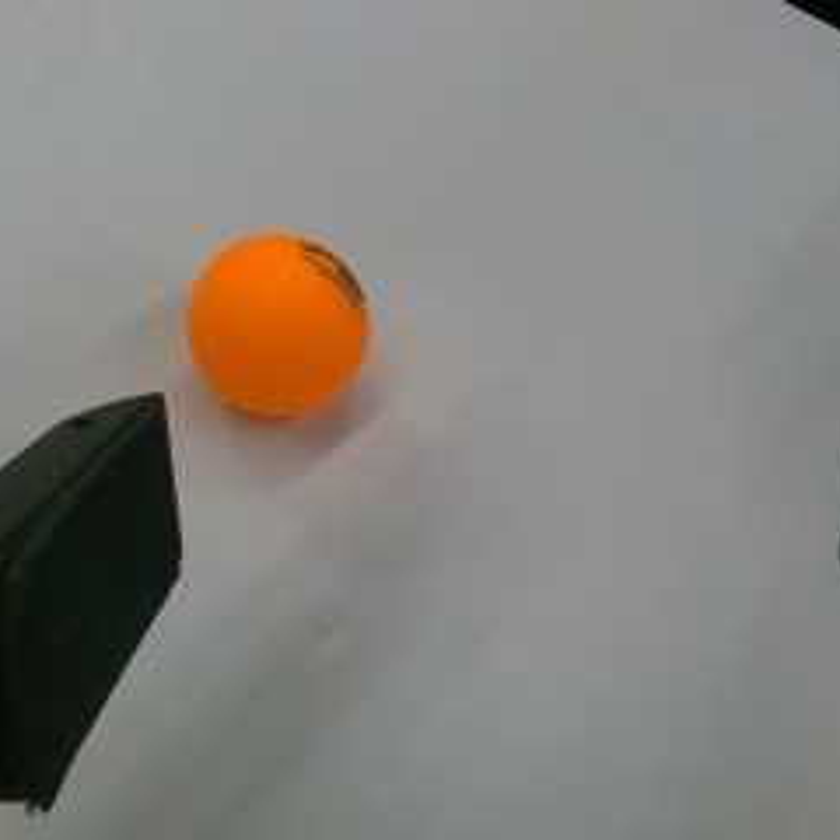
Prompt: How far does the orange ball at (278, 306) lie from the point of view of this shot?
Response: 15.7 cm.

Prompt: Looking at the orange ball at (278, 306), how wide is it?
Response: 3.9 cm.

